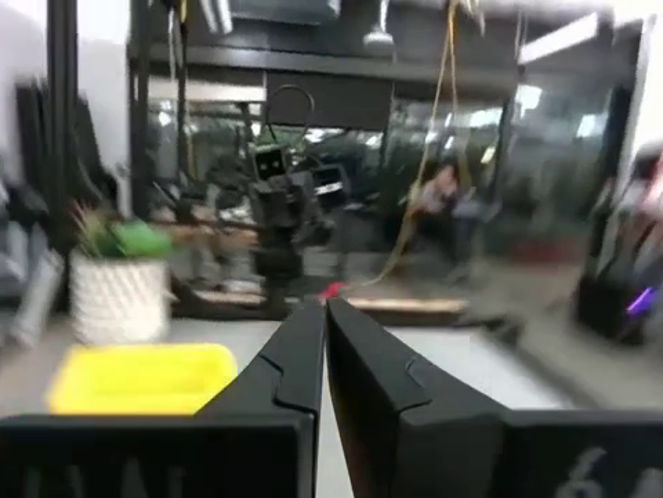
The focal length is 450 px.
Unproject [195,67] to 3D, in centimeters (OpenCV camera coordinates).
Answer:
(-133.3, -177.6, 429.1)

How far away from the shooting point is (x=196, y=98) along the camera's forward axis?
4320 mm

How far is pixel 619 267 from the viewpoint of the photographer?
3443 millimetres

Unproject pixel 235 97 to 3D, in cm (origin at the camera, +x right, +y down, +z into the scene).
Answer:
(-94.4, -148.0, 433.9)

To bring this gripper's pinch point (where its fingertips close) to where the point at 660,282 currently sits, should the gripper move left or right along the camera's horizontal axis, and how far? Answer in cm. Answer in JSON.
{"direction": "right", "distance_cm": 219.5}

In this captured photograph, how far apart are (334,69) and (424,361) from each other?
4.599m

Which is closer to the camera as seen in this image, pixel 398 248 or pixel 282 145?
pixel 282 145

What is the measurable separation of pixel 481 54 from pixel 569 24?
795mm

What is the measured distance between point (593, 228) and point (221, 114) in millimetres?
3728

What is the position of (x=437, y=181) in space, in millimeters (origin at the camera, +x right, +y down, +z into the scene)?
(1016, -655, 4512)

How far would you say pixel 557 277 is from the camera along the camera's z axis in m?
4.822

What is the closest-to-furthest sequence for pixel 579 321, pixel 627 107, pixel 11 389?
1. pixel 11 389
2. pixel 579 321
3. pixel 627 107

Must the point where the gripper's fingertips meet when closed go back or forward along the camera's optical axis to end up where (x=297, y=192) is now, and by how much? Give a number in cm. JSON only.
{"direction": "forward", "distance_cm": 50.6}

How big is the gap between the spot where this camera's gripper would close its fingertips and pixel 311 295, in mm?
710

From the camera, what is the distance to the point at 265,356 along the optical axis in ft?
0.247

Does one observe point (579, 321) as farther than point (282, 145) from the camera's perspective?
Yes

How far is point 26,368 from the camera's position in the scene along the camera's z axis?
51.4 cm

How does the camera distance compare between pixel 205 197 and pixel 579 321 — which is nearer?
pixel 205 197

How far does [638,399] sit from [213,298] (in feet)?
8.246

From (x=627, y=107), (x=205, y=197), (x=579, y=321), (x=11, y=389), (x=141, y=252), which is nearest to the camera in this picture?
(x=11, y=389)

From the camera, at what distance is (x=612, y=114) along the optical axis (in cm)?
437.5

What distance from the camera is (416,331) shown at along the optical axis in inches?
30.86

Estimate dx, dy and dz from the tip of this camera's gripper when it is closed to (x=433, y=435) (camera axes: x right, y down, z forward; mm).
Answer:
(10, 2, -61)

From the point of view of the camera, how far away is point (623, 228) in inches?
143.89

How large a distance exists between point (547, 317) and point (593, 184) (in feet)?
5.181

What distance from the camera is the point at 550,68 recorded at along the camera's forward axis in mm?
4366

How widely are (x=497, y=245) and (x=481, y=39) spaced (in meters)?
1.972
